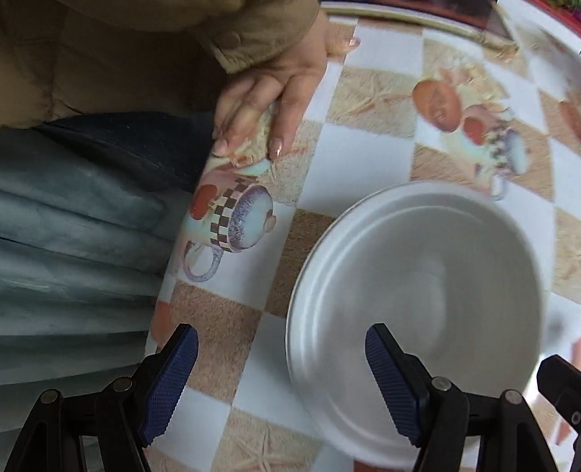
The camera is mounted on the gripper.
Query: Between the surface at x=185, y=247 and the surface at x=268, y=383, which is nearer the lens?
Result: The surface at x=268, y=383
Query: Between the surface at x=395, y=103 and the surface at x=295, y=435, which is nearer the lens?
Result: The surface at x=295, y=435
Query: Between the surface at x=181, y=131 and the surface at x=117, y=232, which is nearer the lens?
Result: The surface at x=181, y=131
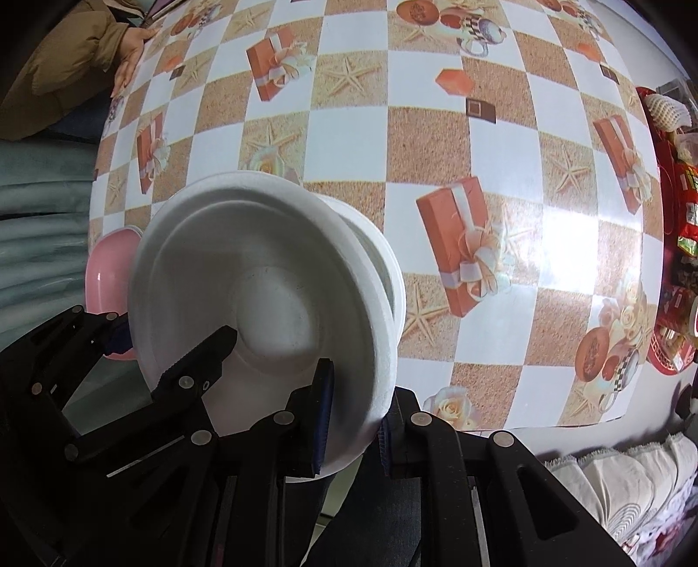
Query: Between the surface at x=535, y=285 and the surface at x=363, y=430, which is nearer the lens?
Result: The surface at x=363, y=430
Query: Between the surface at x=242, y=449 and the surface at x=429, y=189, which is nearer the lens?
Result: The surface at x=242, y=449
Query: Between the surface at x=135, y=260 and the surface at x=537, y=275, which is nearer the lens?
Result: The surface at x=135, y=260
